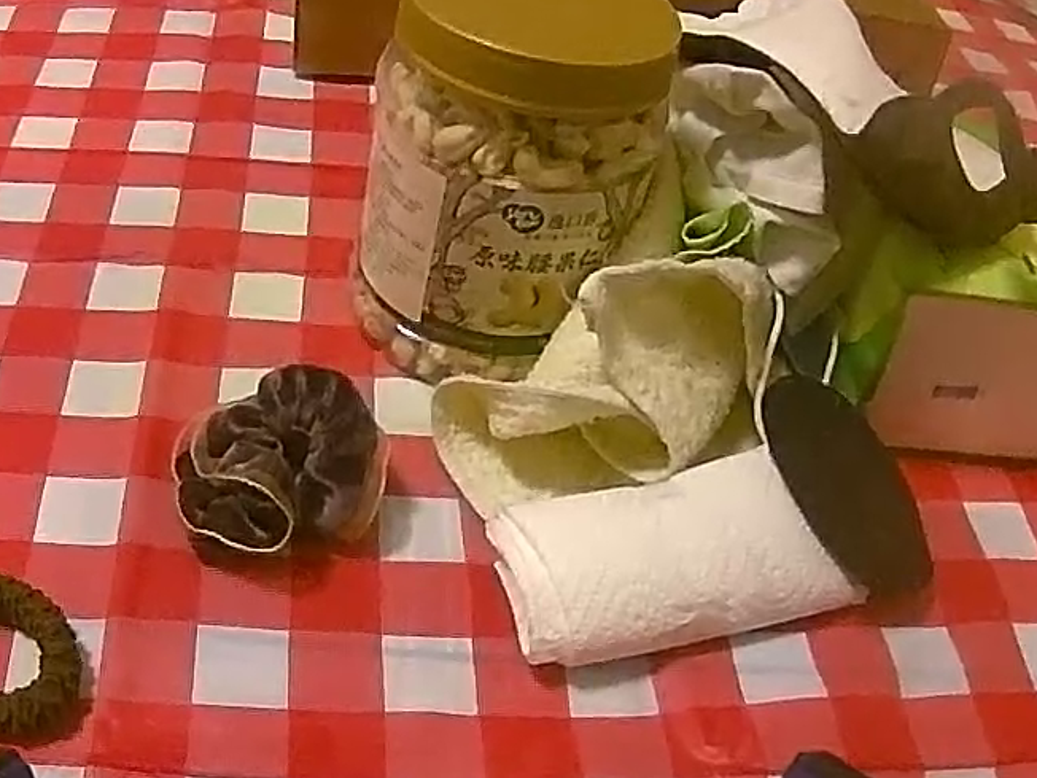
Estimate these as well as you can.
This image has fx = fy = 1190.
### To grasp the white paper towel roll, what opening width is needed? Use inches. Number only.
1.9

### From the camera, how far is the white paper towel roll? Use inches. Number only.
13.6

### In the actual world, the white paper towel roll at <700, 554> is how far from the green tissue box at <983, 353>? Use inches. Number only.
5.3

